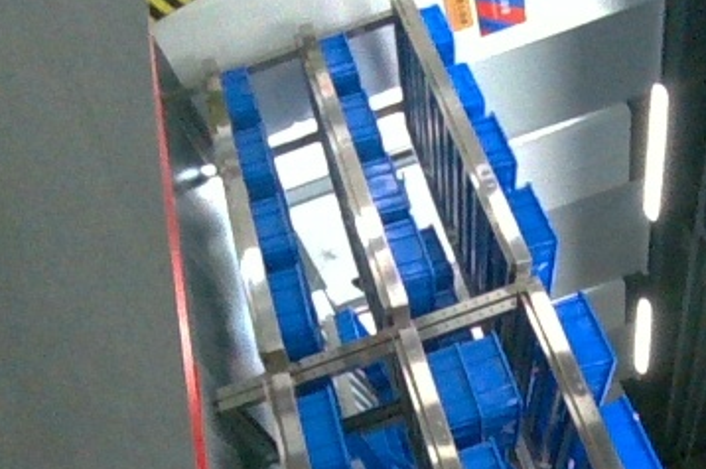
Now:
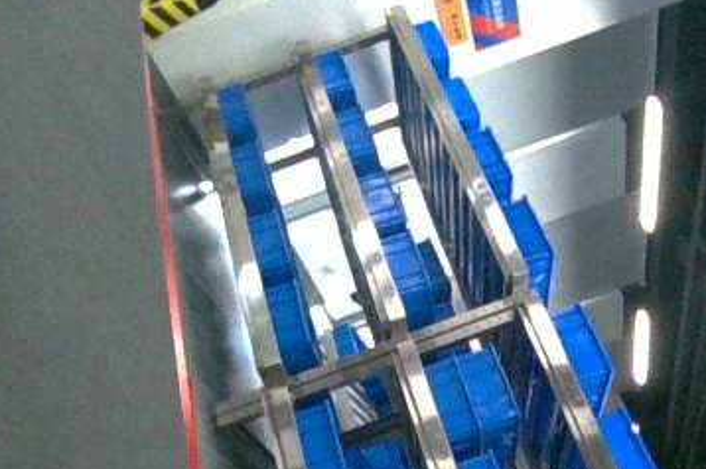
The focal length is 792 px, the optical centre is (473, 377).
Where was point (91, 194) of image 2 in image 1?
[98, 181]
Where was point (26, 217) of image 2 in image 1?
[33, 206]
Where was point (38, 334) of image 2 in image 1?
[46, 323]
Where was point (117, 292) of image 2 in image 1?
[123, 281]
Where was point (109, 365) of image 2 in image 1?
[115, 354]
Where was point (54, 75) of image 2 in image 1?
[60, 61]
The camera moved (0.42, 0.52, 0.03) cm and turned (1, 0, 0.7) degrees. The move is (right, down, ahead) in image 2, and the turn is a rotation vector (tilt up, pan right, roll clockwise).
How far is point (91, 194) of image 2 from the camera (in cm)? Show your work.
Match in image 1: (98, 181)
Lens distortion: small
Corrected for the turn = (98, 181) rotated by (-1, 0, -0.7) degrees = (97, 200)
Parallax in x = 97 - 91 = 6 px, too small to triangulate
Depth by eye: about 69.2 cm
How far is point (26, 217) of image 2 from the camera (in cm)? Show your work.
Match in image 1: (33, 206)
Lens distortion: small
Corrected for the turn = (33, 206) rotated by (-1, 0, -0.7) degrees = (33, 226)
Parallax in y = 226 - 217 = 9 px, too small to triangulate
Depth by eye: about 55.6 cm
